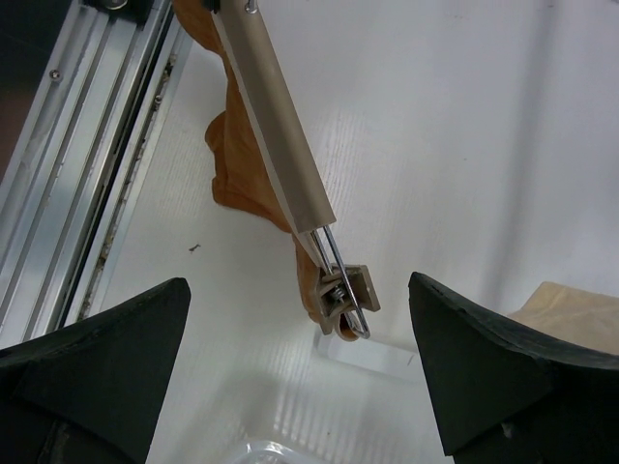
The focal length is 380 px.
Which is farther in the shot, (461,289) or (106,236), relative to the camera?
(461,289)

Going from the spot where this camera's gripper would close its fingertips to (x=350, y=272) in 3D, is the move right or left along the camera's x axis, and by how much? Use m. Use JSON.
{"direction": "right", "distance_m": 0.022}

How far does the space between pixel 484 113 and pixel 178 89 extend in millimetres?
355

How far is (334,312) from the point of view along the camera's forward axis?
169 millimetres

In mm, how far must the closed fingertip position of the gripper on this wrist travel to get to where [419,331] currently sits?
48

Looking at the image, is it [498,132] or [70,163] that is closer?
[70,163]

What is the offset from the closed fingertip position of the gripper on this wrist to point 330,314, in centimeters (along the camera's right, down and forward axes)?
(1.4, 1.6, 2.1)

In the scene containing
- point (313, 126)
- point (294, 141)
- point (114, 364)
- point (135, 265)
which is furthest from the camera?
point (313, 126)

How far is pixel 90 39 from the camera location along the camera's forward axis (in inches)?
15.99

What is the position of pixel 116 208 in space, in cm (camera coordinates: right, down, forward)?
(-20.4, -2.8, 39.8)

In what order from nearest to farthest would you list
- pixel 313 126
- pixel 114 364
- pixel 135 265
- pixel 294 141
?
1. pixel 114 364
2. pixel 294 141
3. pixel 135 265
4. pixel 313 126

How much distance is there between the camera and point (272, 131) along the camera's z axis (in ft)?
0.534

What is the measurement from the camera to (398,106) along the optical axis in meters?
0.444

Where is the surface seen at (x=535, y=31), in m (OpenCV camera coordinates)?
(0.283, -0.257, 0.477)

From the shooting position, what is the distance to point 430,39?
0.458m

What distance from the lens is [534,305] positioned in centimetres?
29.4

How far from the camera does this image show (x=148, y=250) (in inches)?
15.47

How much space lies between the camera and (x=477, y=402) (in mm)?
89

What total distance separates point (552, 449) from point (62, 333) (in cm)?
10.5

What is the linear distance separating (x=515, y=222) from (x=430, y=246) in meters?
0.110

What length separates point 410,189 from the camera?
0.434 m

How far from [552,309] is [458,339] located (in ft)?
0.765

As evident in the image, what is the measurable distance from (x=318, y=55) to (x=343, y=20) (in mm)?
55

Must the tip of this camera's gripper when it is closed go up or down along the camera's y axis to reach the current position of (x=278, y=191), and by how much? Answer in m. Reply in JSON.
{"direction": "up", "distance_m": 0.039}

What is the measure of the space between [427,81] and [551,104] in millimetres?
163

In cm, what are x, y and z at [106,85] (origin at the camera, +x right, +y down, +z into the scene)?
(-21.8, -15.9, 40.4)

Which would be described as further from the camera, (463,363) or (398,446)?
(398,446)
